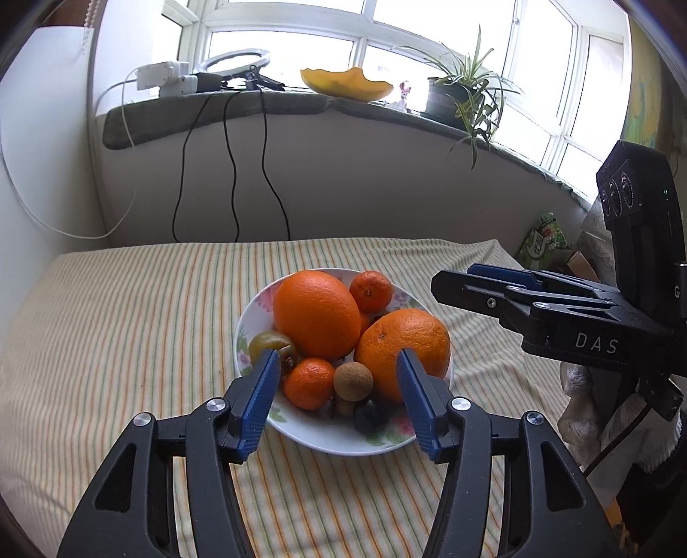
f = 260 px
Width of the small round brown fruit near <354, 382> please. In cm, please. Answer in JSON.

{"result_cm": 2.5}

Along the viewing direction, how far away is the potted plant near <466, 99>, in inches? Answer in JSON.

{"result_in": 14.9}

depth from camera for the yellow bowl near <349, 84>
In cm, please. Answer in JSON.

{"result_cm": 36.0}

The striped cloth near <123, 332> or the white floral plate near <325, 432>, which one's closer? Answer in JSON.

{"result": "white floral plate"}

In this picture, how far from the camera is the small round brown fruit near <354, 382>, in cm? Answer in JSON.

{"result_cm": 15.6}

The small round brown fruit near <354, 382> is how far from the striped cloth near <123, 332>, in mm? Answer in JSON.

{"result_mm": 226}

